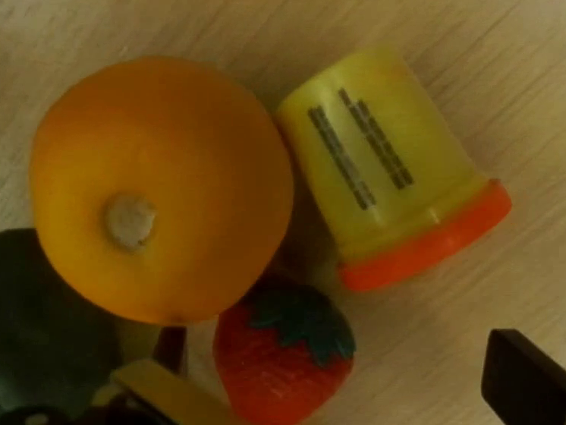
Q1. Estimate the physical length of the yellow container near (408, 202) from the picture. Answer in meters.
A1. Probably 0.054 m.

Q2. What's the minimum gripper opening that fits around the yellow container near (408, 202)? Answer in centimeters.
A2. I'd estimate 3.7 cm.

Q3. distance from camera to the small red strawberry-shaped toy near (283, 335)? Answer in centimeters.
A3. Roughly 16.5 cm from the viewpoint.

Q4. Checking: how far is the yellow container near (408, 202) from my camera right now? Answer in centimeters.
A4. I'd estimate 13.5 cm.

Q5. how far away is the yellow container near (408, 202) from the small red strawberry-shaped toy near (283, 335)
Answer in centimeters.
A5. About 5.4 cm, straight-line.

